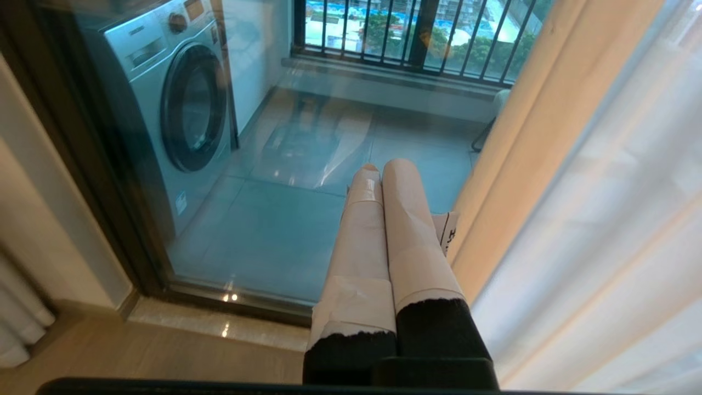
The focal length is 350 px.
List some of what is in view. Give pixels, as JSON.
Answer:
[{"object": "washing machine", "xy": [175, 104]}]

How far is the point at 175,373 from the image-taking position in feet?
3.624

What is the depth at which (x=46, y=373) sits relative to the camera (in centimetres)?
110.0
